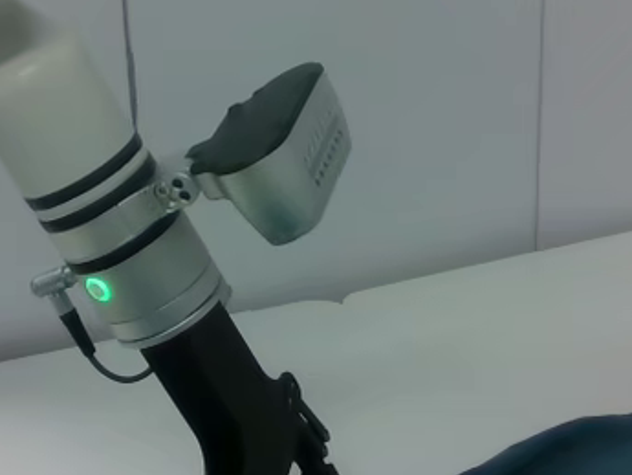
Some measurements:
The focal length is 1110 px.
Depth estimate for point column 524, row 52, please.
The depth is 97.5 cm.
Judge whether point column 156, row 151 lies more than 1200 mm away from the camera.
no
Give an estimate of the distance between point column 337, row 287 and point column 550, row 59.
Just about 27.2 cm.
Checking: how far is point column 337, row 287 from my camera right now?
I'd estimate 96.5 cm.
